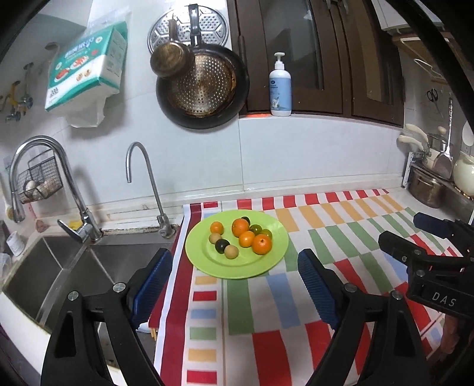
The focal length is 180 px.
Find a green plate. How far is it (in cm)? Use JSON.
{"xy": [249, 264], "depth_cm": 32.6}
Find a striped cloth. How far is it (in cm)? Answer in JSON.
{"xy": [259, 330], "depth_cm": 21.5}
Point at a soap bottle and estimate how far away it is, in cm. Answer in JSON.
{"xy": [280, 78], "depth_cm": 38.3}
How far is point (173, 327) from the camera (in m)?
0.221
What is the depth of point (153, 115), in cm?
40.2
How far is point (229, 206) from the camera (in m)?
0.515
